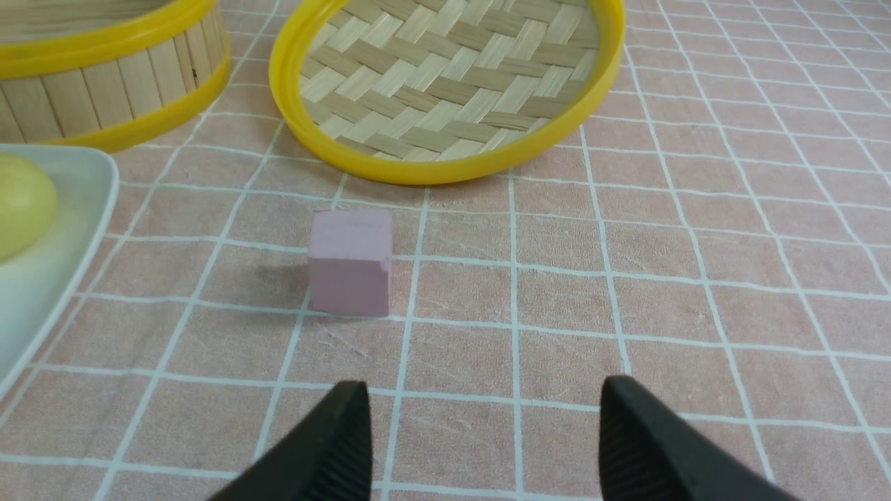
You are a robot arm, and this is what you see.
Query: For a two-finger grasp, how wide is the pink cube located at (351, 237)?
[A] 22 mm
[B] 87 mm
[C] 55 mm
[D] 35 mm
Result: D
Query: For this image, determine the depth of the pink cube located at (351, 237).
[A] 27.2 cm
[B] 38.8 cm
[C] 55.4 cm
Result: A
